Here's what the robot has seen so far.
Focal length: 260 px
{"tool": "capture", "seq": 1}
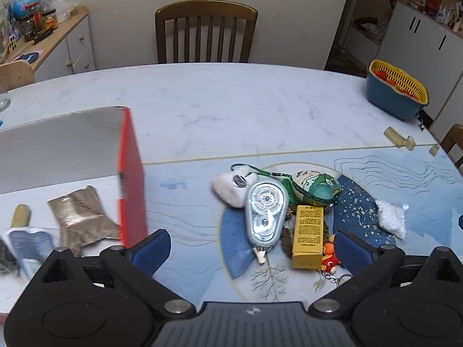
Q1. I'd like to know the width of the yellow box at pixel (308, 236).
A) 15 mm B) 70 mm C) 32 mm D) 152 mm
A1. C

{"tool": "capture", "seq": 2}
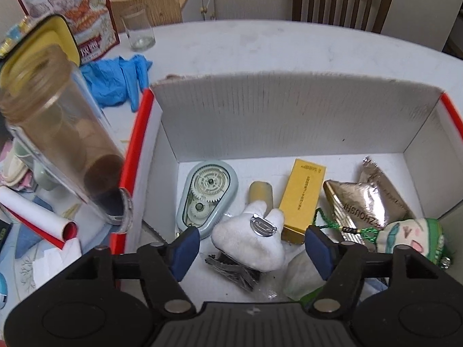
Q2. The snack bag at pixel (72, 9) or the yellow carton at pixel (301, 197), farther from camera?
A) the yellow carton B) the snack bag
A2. B

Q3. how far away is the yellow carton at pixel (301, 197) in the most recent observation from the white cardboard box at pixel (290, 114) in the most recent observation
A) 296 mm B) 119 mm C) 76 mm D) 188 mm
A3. C

